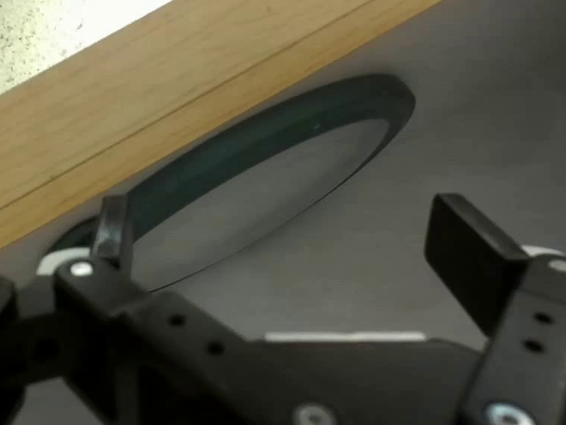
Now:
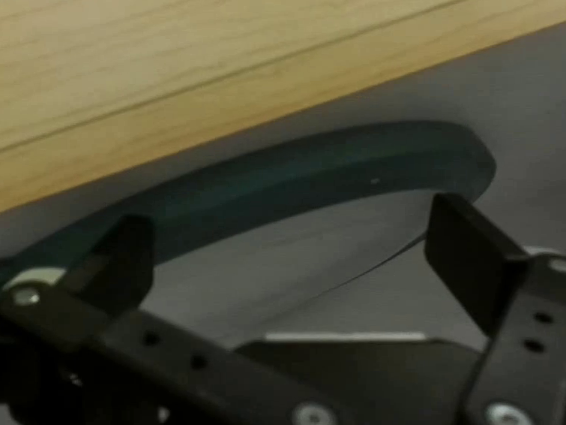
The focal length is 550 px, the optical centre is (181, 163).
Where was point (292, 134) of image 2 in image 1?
[264, 111]
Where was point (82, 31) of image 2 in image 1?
[125, 71]
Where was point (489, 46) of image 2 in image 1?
[373, 39]
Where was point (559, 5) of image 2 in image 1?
[415, 3]
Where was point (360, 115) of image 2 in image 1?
[304, 91]
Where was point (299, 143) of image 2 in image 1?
[269, 115]
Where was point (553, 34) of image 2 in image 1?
[415, 21]
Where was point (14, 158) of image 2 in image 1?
[104, 157]
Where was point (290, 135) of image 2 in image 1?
[262, 112]
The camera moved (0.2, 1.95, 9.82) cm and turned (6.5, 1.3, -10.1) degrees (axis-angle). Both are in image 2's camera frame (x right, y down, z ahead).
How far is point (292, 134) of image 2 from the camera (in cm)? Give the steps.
In image 1: (264, 111)
Lens distortion: small
Without the rotation = (264, 111) rotated by (-6.5, -1.3, 10.1) degrees = (253, 187)
Disparity in y = 187 - 134 = 53 px
Pixels from centre = 187 - 163 = 24 px
Depth = (focal length * move down - pixels from centre * move ahead) / disparity = (550 * 1.95 - 24 * 9.82) / 53 = (1072.5 - 235.68) / 53 = 836.82 / 53 = 15.8 cm
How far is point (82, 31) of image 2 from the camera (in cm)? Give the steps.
In image 1: (125, 71)
Lens distortion: small
Without the rotation = (125, 71) rotated by (-6.5, -1.3, 10.1) degrees = (125, 124)
Disparity in y = 124 - 31 = 93 px
Pixels from centre = 124 - 163 = -39 px
Depth = (focal length * move down - pixels from centre * move ahead) / disparity = (550 * 1.95 - (-39) * 9.82) / 93 = (1072.5 - (-382.98)) / 93 = 1455.48 / 93 = 15.7 cm
